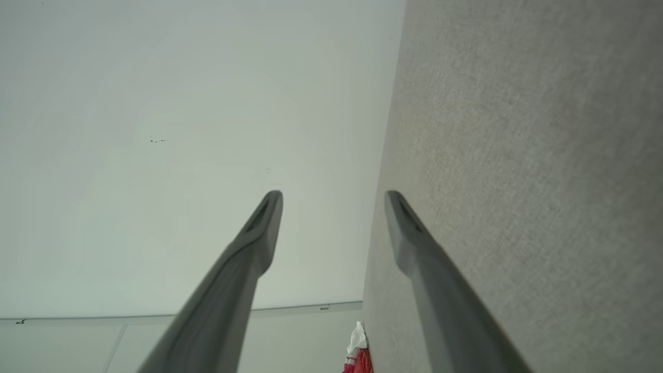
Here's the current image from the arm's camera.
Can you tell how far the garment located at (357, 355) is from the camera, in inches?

22.8 inches

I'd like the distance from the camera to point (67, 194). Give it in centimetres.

68.9 centimetres

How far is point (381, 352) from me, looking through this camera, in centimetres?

46.1 centimetres

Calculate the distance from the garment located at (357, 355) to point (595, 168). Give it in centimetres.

62.2 centimetres

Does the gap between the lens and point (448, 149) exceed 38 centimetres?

No

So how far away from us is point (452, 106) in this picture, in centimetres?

20.9 centimetres

